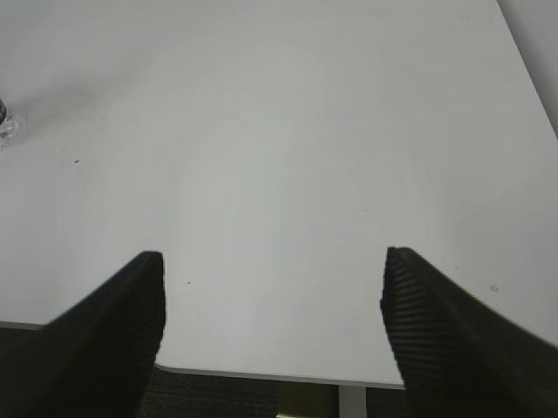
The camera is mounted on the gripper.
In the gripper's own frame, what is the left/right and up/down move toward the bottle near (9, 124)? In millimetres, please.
left by 262 millimeters / down by 42 millimeters
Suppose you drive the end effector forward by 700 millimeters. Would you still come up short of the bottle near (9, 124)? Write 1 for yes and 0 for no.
0
